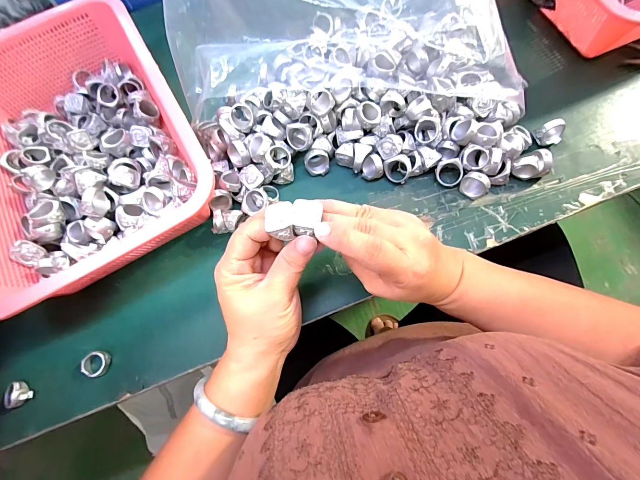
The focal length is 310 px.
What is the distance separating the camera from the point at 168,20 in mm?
311

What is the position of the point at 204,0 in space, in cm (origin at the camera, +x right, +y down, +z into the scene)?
(-12.3, -25.6, 33.6)

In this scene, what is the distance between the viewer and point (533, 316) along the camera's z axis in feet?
0.814

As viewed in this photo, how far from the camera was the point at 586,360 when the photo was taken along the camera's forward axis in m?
0.189

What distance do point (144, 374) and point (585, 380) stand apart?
337mm

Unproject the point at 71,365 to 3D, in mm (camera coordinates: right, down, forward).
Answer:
(-235, 119, 298)

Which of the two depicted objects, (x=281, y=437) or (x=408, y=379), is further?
(x=408, y=379)

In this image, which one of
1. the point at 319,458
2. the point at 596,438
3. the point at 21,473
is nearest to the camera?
the point at 596,438

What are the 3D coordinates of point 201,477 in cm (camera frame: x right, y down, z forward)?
(-8.4, 16.9, 22.4)

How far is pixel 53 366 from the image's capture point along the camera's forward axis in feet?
0.982

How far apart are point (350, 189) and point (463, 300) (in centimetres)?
15.8

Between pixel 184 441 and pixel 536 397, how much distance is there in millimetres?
235

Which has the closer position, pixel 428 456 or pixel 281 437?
pixel 428 456

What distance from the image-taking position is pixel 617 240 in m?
1.006

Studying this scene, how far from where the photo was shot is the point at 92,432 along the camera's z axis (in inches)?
44.65

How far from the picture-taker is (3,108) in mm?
368

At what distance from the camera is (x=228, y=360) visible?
0.234 metres

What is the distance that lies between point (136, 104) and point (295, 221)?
0.897 ft

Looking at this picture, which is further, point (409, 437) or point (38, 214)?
point (38, 214)

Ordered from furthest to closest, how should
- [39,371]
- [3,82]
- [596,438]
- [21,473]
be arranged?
[21,473] → [3,82] → [39,371] → [596,438]

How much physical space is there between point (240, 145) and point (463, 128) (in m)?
0.226

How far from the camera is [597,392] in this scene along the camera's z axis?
16.3 centimetres

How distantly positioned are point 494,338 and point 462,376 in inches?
1.58
